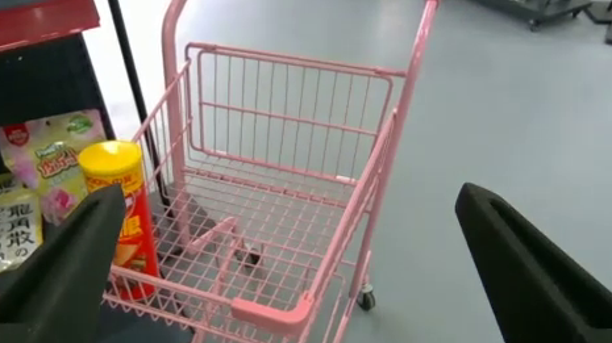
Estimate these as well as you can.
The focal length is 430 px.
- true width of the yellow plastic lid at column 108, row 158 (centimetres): 6.7
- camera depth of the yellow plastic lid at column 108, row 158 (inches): 18.2
